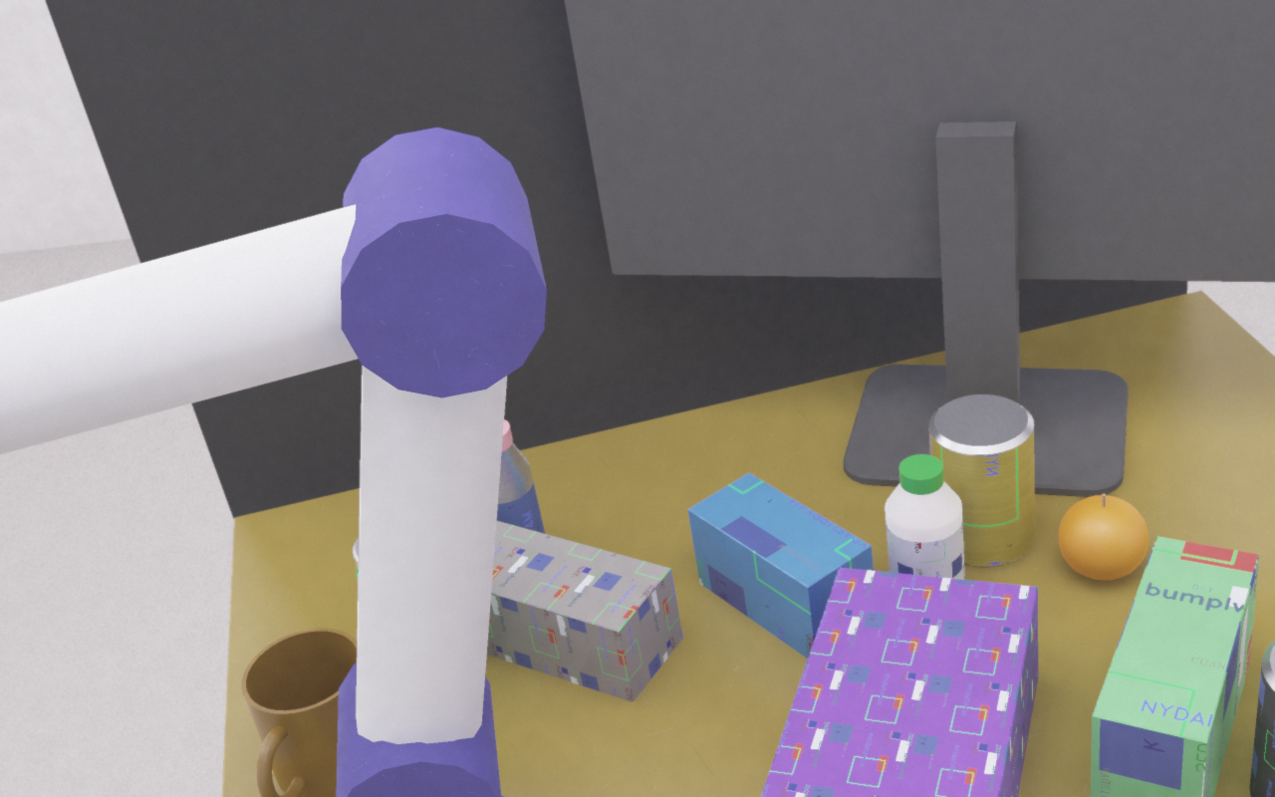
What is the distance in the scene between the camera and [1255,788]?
915 mm

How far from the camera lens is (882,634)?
0.981 m

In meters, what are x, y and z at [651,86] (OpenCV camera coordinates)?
(0.011, -0.241, 1.188)

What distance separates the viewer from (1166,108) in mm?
1086

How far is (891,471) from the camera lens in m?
1.240

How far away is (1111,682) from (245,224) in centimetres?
75.7

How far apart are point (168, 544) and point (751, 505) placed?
2035 millimetres

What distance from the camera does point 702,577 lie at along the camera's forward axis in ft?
3.821

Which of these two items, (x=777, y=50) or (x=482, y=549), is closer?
(x=482, y=549)

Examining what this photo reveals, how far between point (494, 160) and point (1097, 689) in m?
0.562

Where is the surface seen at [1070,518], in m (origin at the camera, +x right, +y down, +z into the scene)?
(0.309, 0.086, 1.100)

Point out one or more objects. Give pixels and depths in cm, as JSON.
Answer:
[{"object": "can", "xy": [988, 474], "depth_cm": 109.1}, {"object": "bottle", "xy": [924, 522], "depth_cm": 106.7}]

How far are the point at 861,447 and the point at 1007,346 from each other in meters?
0.151

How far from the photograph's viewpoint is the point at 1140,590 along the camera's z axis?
0.962 m

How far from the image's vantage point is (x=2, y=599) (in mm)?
2839

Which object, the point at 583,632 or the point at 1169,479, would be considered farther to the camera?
the point at 1169,479

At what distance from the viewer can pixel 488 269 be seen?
2.219 feet

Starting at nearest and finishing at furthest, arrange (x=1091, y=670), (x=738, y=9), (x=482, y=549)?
1. (x=482, y=549)
2. (x=1091, y=670)
3. (x=738, y=9)
